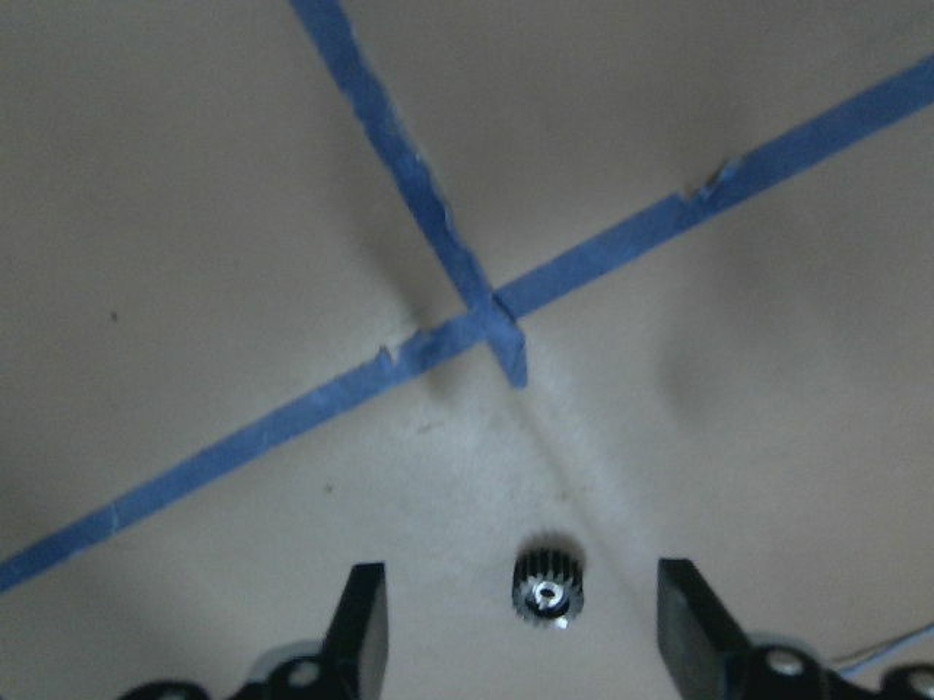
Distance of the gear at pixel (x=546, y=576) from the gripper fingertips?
~0.043 metres.

